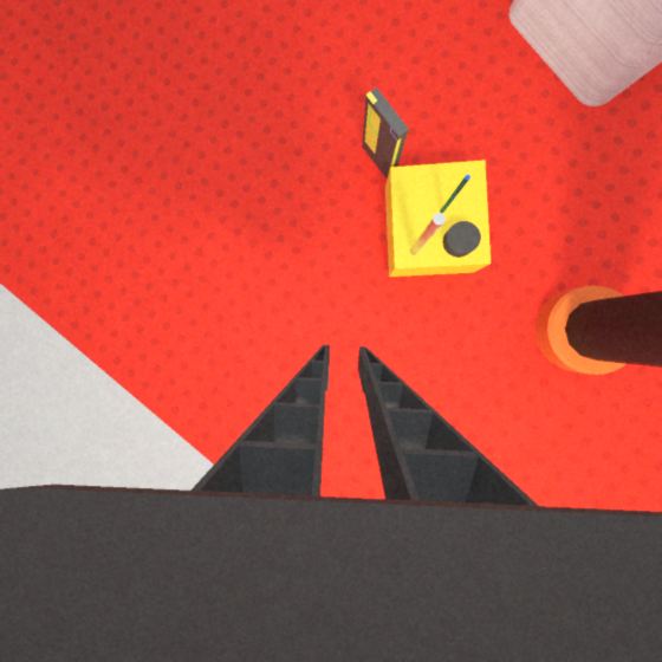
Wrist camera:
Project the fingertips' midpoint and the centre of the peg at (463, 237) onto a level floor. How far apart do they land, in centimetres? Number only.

15

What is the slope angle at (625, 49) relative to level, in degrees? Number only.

90

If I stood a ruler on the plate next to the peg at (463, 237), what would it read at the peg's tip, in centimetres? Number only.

1

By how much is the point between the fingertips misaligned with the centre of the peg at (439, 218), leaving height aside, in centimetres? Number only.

12

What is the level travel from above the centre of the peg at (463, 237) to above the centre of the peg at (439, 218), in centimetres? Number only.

4

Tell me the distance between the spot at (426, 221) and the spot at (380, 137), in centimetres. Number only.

10

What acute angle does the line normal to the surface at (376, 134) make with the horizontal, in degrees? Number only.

0

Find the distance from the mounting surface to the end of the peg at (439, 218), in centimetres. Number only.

7

